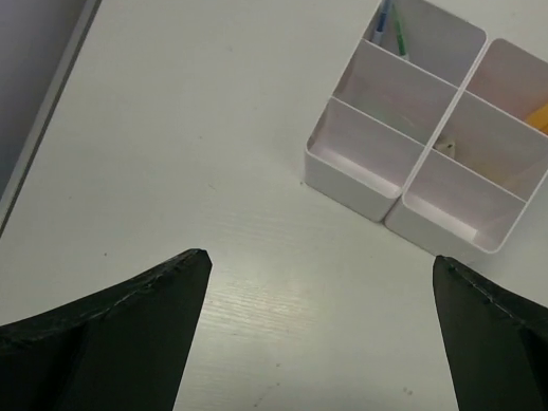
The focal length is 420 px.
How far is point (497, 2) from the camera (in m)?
0.53
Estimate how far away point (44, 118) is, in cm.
42.6
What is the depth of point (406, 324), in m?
0.39
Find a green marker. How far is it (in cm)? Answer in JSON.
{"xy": [395, 12], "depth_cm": 35.4}
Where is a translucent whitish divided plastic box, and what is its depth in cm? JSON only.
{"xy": [491, 169], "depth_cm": 41.0}
